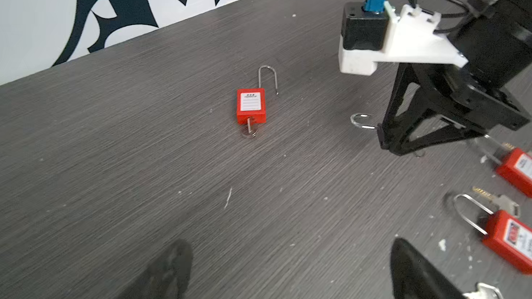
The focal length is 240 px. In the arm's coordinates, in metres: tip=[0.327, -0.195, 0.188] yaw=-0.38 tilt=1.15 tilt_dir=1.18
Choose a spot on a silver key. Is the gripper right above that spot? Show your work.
Silver key: at (487, 298)
Spot straight below the gripper: (280, 298)
Offset right in the picture ≈ 0.203 m
Offset up in the picture ≈ -0.002 m
Picture right, in the arm's axes = (cos(yaw), sin(yaw)) = (cos(-0.38), sin(-0.38)) = (0.929, -0.371)
Picture up, in the arm's axes = (-sin(yaw), cos(yaw)) = (0.371, 0.929)
Move = offset right × picture right + offset up × picture up = 0.203 × (0.929, -0.371) + (-0.002) × (0.371, 0.929) = (0.188, -0.077) m
Goal = tip + move = (0.327, -0.195) + (0.188, -0.077) = (0.515, -0.272) m
Distance to move = √(0.188² + (-0.077)²) = 0.203 m
Lined up (within 0.02 m)? 0.203 ≥ 0.02, so no
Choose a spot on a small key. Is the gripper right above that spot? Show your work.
Small key: at (502, 201)
Spot straight below the gripper: (280, 298)
Offset right in the picture ≈ 0.268 m
Offset up in the picture ≈ 0.088 m
Picture right, in the arm's axes = (cos(yaw), sin(yaw)) = (cos(-0.38), sin(-0.38)) = (0.929, -0.371)
Picture up, in the arm's axes = (-sin(yaw), cos(yaw)) = (0.371, 0.929)
Move = offset right × picture right + offset up × picture up = 0.268 × (0.929, -0.371) + 0.088 × (0.371, 0.929) = (0.282, -0.018) m
Goal = tip + move = (0.327, -0.195) + (0.282, -0.018) = (0.609, -0.213) m
Distance to move = √(0.282² + (-0.018)²) = 0.283 m
Lined up (within 0.02 m)? 0.283 ≥ 0.02, so no
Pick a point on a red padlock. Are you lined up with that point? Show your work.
Red padlock: at (519, 245)
Spot straight below the gripper: (280, 298)
Offset right in the picture ≈ 0.244 m
Offset up in the picture ≈ 0.038 m
Picture right, in the arm's axes = (cos(yaw), sin(yaw)) = (cos(-0.38), sin(-0.38)) = (0.929, -0.371)
Picture up, in the arm's axes = (-sin(yaw), cos(yaw)) = (0.371, 0.929)
Move = offset right × picture right + offset up × picture up = 0.244 × (0.929, -0.371) + 0.038 × (0.371, 0.929) = (0.241, -0.055) m
Goal = tip + move = (0.327, -0.195) + (0.241, -0.055) = (0.568, -0.250) m
Distance to move = √(0.241² + (-0.055)²) = 0.247 m
Lined up (within 0.02 m)? 0.247 ≥ 0.02, so no
